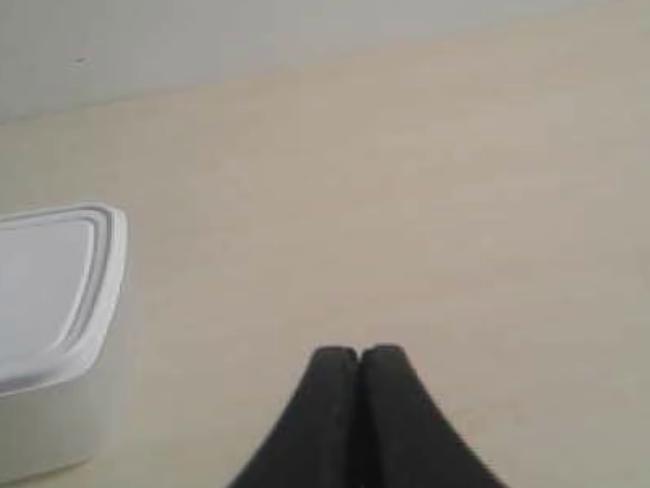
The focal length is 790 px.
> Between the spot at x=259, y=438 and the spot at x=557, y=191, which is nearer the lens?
The spot at x=259, y=438
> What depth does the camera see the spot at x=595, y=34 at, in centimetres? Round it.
69 centimeters
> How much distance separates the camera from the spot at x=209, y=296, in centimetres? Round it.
47 centimeters
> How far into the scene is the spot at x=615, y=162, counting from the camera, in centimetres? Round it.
52 centimeters
